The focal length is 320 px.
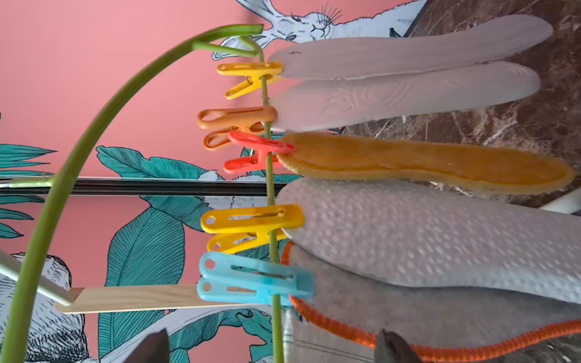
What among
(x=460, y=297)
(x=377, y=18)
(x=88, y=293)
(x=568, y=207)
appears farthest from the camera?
(x=377, y=18)

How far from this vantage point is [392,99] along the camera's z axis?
25.3 cm

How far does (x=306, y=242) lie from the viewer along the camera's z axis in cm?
17.5

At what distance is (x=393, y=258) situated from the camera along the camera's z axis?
177 millimetres

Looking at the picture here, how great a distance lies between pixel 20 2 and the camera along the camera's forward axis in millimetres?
414

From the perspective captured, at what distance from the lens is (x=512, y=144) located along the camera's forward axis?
334mm

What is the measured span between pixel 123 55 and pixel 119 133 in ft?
0.76

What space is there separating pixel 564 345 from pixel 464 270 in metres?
0.20

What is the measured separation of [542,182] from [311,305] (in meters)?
0.19

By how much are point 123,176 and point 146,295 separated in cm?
55.0

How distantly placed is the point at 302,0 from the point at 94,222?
0.73 meters

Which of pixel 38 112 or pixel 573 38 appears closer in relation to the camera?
pixel 573 38

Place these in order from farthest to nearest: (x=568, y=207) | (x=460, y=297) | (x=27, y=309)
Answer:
(x=568, y=207)
(x=460, y=297)
(x=27, y=309)

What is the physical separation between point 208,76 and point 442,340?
534mm

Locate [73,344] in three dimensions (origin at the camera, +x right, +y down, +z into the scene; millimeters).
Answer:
(-491, 339, 706)

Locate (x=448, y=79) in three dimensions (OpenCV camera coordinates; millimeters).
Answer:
(126, -77, 266)

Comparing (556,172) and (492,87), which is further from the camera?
(492,87)

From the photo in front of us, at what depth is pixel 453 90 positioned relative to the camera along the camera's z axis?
0.26m

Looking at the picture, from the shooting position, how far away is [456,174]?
0.736 ft

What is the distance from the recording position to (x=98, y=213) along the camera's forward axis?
2.711 ft

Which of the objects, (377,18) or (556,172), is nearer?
(556,172)

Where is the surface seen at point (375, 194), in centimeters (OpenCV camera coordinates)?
(5.2, 0.7, 20.5)

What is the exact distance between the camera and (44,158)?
2.400 feet
